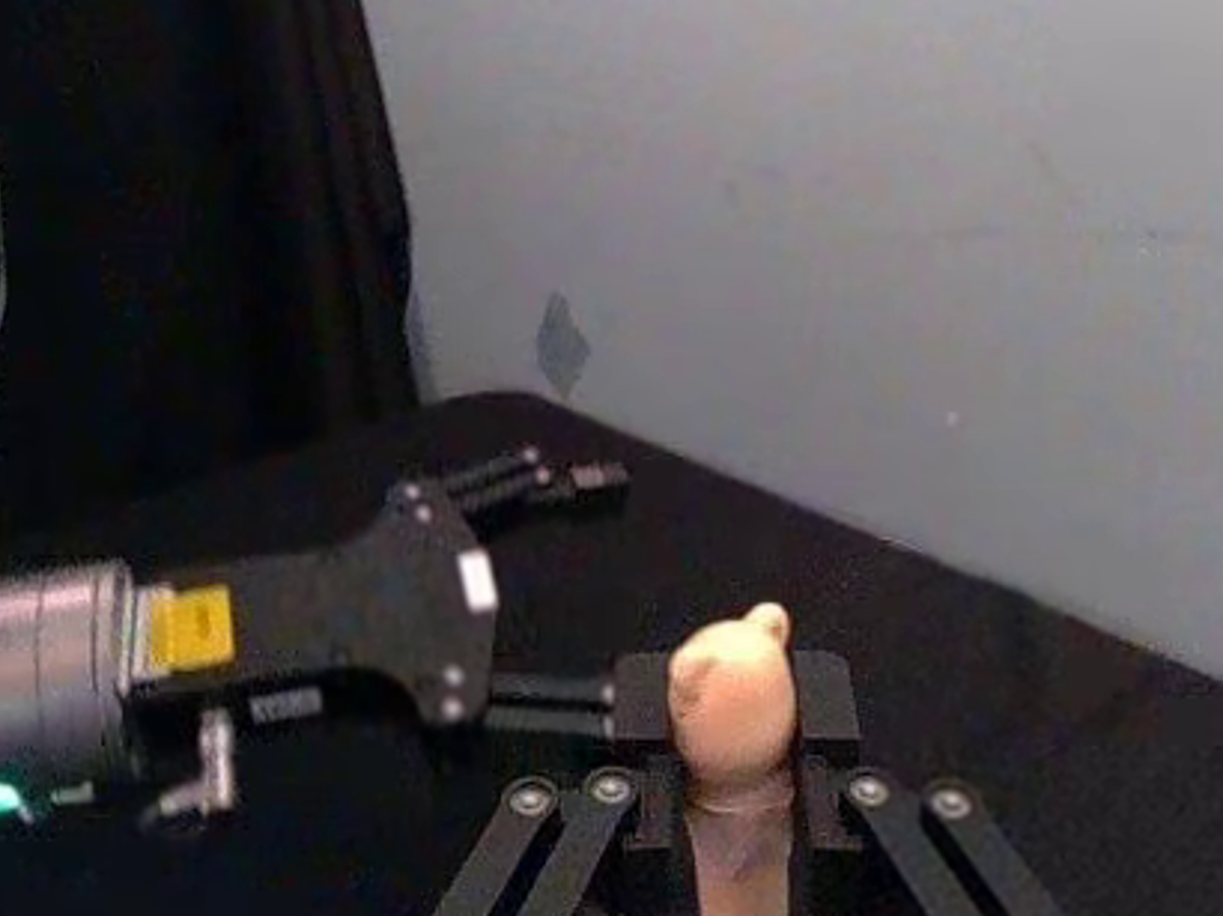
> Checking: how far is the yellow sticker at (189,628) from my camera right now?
31.3 cm.
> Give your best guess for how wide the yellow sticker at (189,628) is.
2.1 cm.
